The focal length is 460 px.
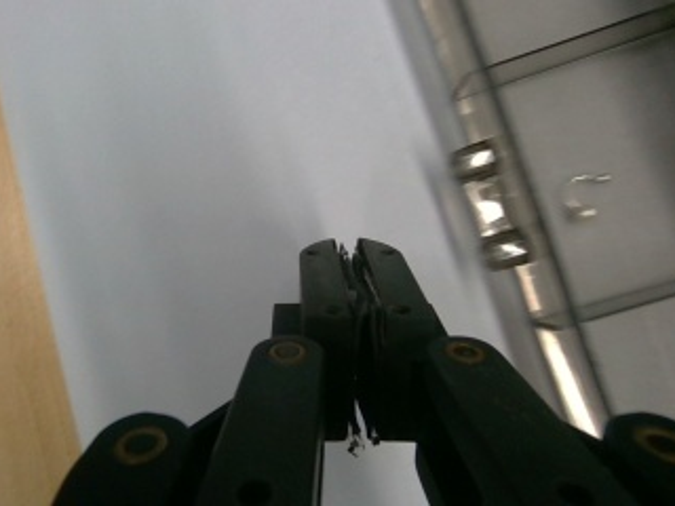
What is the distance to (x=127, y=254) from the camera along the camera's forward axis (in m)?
0.14

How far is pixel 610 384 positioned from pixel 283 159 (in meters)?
0.12

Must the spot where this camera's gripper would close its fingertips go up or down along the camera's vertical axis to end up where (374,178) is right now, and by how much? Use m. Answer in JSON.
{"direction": "up", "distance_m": 0.030}

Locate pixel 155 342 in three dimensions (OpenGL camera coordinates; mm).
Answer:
(-58, -28, -141)

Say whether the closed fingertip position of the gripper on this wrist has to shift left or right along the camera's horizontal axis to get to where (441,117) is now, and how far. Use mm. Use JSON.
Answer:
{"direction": "right", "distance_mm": 31}

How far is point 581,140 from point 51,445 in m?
0.20

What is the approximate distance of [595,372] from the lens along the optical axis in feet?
0.46

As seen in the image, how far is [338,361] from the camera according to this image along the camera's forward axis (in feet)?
0.25

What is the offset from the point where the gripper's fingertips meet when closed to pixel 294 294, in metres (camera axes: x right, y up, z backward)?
(-0.015, -0.006, -0.029)

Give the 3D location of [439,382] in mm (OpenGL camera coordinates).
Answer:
(14, -18, -66)

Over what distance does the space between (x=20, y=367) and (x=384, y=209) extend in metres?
0.14

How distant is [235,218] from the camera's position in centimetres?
14.3

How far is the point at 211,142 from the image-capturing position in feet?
0.47

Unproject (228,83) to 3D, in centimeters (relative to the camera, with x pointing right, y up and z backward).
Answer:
(-3.5, 5.5, -14.6)

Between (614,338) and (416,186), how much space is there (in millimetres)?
73

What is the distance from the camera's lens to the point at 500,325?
0.458 feet

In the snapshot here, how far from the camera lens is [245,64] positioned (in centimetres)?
14.6

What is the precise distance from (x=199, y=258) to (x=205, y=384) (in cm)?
3.9

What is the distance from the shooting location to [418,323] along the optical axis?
0.07m

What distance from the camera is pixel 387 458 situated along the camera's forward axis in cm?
13.8

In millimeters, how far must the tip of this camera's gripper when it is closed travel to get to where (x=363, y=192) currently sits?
40

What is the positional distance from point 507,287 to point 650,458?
88 millimetres
